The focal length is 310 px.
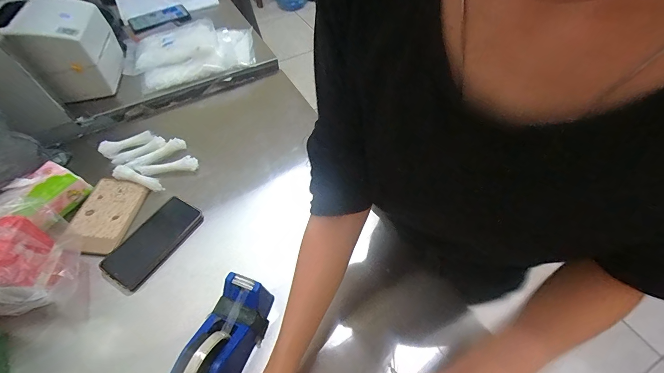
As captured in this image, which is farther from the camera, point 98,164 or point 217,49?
point 217,49

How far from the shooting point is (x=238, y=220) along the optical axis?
2.192 ft

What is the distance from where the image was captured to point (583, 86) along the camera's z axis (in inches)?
6.18

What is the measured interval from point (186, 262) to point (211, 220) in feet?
0.305

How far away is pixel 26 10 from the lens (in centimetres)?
75.1

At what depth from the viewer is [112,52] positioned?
2.581 feet

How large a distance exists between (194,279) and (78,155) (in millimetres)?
401

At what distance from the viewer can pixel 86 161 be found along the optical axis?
2.315ft

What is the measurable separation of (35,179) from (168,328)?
0.370 m

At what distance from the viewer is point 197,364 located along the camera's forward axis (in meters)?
0.335

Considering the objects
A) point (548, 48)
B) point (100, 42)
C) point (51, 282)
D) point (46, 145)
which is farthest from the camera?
point (100, 42)

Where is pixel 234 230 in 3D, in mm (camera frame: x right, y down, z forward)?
(-211, 94, 664)

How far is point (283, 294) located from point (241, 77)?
58.5cm

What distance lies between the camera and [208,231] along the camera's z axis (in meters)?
0.629

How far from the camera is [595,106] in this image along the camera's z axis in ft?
0.533

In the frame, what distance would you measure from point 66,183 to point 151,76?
13.64 inches

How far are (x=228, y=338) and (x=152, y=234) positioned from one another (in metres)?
0.280

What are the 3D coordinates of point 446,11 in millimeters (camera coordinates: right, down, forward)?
(68, -103, 182)

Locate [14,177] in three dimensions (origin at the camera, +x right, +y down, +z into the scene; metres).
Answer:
(-0.585, -0.016, 0.567)

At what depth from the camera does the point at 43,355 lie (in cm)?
49.0

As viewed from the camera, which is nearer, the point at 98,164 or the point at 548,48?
the point at 548,48

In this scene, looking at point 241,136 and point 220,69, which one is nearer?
point 241,136

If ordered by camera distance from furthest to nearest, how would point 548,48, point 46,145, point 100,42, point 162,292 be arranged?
point 100,42 → point 46,145 → point 162,292 → point 548,48
